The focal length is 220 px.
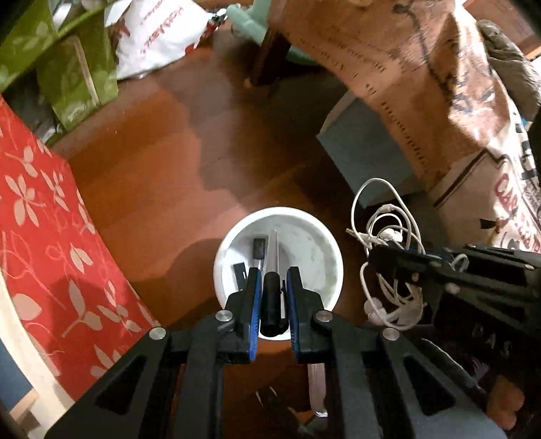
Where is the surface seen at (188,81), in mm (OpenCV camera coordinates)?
(-235, -392, 494)

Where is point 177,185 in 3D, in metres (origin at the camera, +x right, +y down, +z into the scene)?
(-0.205, -0.074, 0.441)

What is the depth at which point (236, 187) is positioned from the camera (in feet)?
1.573

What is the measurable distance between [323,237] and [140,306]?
1.175 feet

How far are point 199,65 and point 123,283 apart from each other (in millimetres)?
622

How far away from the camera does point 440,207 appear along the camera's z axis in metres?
0.263

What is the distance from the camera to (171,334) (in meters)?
0.068

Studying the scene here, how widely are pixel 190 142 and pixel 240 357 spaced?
49.7cm

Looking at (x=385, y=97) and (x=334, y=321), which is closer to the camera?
(x=334, y=321)

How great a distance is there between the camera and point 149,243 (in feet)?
1.322

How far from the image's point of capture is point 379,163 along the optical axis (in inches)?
17.67

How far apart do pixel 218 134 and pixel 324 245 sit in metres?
0.363

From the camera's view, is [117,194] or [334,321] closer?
[334,321]

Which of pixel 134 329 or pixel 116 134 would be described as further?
pixel 116 134

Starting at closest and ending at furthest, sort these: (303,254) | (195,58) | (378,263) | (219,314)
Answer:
(219,314), (378,263), (303,254), (195,58)

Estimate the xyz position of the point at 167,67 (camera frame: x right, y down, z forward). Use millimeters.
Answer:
(-315, -459, 484)

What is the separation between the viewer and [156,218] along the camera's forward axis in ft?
1.365

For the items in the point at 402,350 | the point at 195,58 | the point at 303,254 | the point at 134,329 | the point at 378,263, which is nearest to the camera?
the point at 402,350

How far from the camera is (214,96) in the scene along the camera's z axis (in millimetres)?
508

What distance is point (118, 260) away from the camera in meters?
0.375

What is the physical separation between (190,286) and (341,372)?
417mm

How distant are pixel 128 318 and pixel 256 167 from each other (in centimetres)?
41.4

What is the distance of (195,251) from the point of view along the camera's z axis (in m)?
0.429
